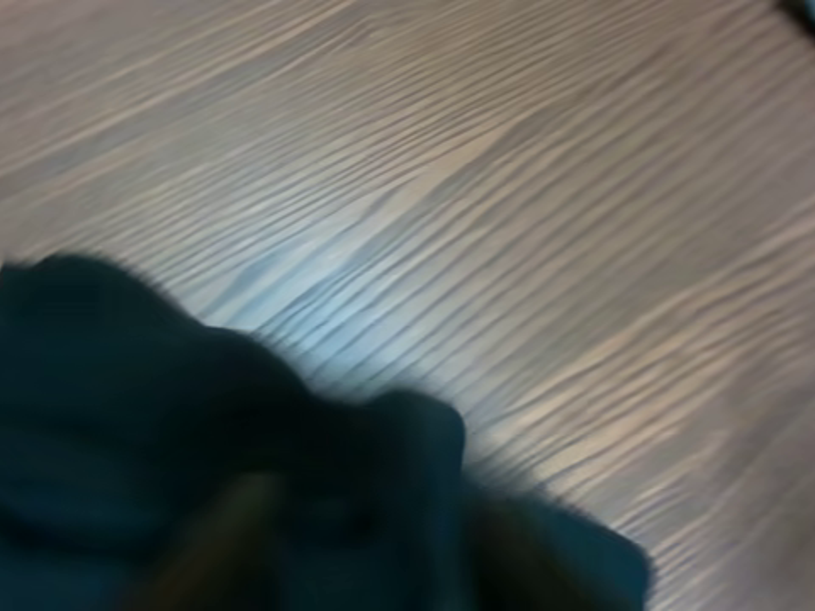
Moving forward 5 centimetres along where it's aimed, does the hand stay short of the garment at x=33, y=443? Answer: Yes
The garment at x=33, y=443, left of the hand or right of it? Tell me briefly. Answer: Compared with the jaws, the garment at x=33, y=443 is off to the left.
